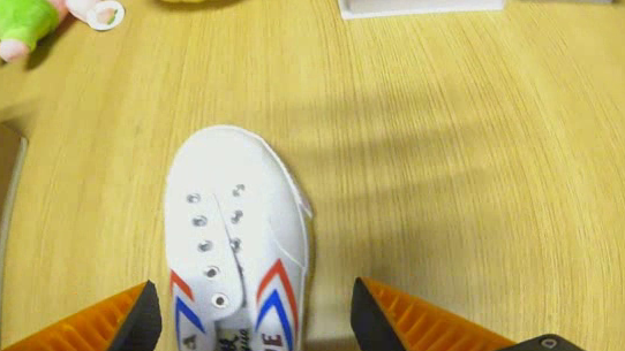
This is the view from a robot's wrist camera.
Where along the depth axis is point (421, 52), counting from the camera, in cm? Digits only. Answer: 30.8
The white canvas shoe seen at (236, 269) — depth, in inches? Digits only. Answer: 7.6
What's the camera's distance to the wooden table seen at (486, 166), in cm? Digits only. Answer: 26.0
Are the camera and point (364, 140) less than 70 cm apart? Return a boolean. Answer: True
